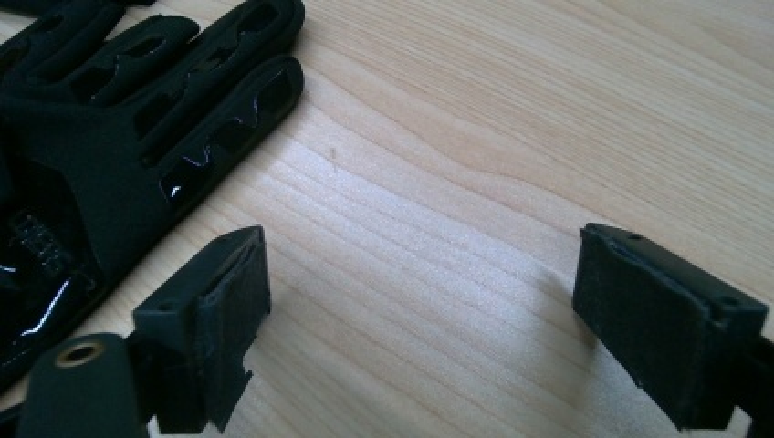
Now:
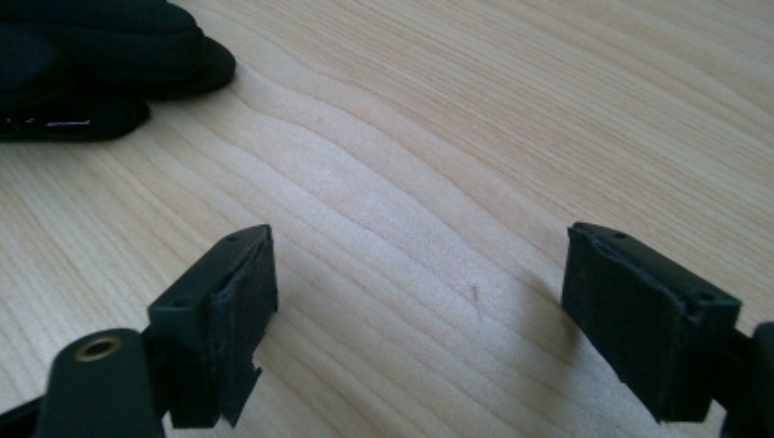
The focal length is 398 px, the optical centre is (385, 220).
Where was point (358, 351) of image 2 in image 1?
[232, 200]
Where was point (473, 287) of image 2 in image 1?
[333, 150]
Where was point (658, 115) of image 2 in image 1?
[514, 15]
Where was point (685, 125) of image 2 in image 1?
[537, 20]
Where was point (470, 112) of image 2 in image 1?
[347, 22]
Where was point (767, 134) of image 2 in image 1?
[606, 24]
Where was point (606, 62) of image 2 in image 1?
out of view
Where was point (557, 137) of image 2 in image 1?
[422, 37]
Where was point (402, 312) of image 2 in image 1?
[271, 171]
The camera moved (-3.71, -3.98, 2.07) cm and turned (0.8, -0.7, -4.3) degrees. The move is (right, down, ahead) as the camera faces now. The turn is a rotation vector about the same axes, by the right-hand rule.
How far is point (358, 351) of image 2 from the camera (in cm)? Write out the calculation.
Match in image 1: (232, 200)
Lens distortion: small
Corrected for the turn = (232, 200) rotated by (-0.8, 0.7, 4.3) degrees = (239, 194)
Parallax in y = 194 - 351 = -157 px
Pixels from centre = 194 - 220 = -26 px
Depth = (focal length * move down - pixels from centre * move ahead) / parallax = (398 * (-3.98) - (-26) * 2.07) / (-157) = (-1584.04 - (-53.82)) / (-157) = -1530.22 / (-157) = 9.7 cm
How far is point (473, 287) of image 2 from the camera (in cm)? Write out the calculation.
Match in image 1: (333, 150)
Lens distortion: small
Corrected for the turn = (333, 150) rotated by (-0.8, 0.7, 4.3) degrees = (343, 152)
Parallax in y = 152 - 287 = -135 px
Pixels from centre = 152 - 220 = -68 px
Depth = (focal length * move down - pixels from centre * move ahead) / parallax = (398 * (-3.98) - (-68) * 2.07) / (-135) = (-1584.04 - (-140.76)) / (-135) = -1443.28 / (-135) = 10.7 cm
